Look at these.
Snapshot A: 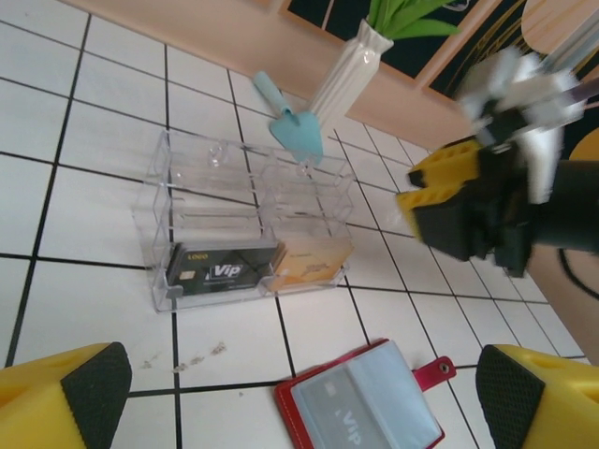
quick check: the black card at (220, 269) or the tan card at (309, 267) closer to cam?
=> the black card
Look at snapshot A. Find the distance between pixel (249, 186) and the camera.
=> 44.2 centimetres
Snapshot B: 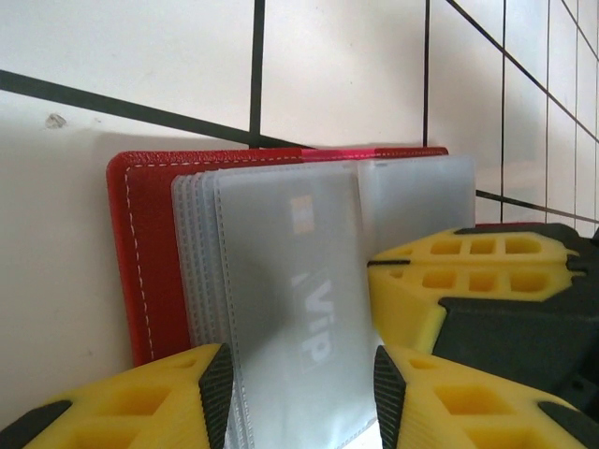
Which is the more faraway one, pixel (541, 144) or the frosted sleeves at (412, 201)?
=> pixel (541, 144)
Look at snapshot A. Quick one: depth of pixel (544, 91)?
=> 17.8 centimetres
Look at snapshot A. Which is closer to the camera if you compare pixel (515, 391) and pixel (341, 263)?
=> pixel (515, 391)
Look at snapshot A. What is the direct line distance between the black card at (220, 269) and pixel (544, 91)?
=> 24.3 centimetres
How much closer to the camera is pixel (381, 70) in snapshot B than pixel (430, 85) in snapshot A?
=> 61.7 centimetres
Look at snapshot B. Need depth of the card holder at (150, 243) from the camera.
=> 8.7 centimetres
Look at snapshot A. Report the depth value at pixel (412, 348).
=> 41.3 centimetres
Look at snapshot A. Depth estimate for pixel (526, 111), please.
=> 18.3 centimetres
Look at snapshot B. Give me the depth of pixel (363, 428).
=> 13.6 centimetres
